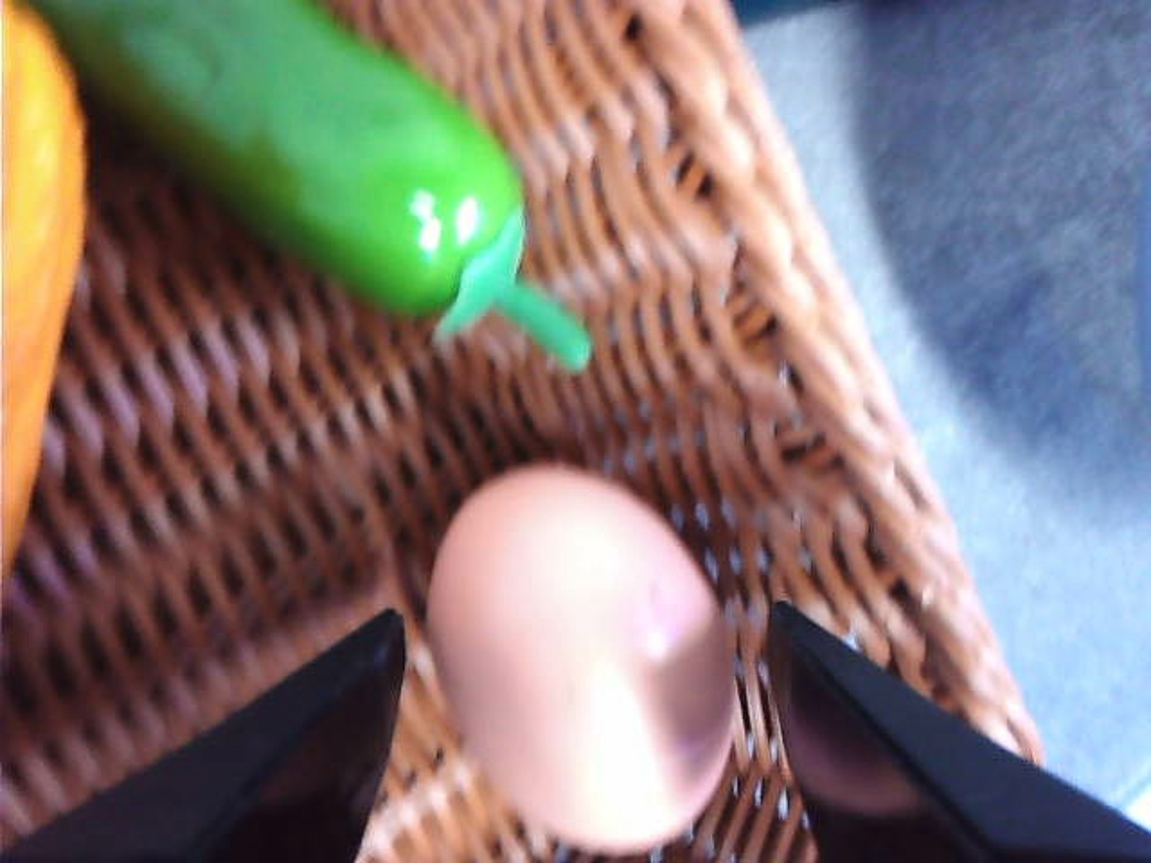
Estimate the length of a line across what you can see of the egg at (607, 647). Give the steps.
True span ~ 4.3 cm
Edges: (452, 709), (715, 606)
Span in the image = sqrt((715 - 452)**2 + (709 - 606)**2) = 282 px
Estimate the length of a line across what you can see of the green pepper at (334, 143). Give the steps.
True span ~ 3.1 cm
Edges: (270, 239), (393, 58)
Span in the image = sqrt((393 - 270)**2 + (239 - 58)**2) = 219 px
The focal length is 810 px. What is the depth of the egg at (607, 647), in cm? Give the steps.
Distance = focal length * true span / span in the image = 810 * 4.3 / 282 = 12.4 cm
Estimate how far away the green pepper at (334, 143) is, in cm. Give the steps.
Distance = focal length * true span / span in the image = 810 * 3.1 / 219 = 11.5 cm
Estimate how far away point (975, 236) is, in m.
0.209
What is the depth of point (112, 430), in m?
0.129
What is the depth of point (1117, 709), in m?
0.223
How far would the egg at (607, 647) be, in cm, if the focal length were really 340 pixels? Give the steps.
Distance = focal length * true span / span in the image = 340 * 4.3 / 282 = 5.2 cm
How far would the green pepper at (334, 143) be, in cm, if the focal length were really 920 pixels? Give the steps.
Distance = focal length * true span / span in the image = 920 * 3.1 / 219 = 13.0 cm
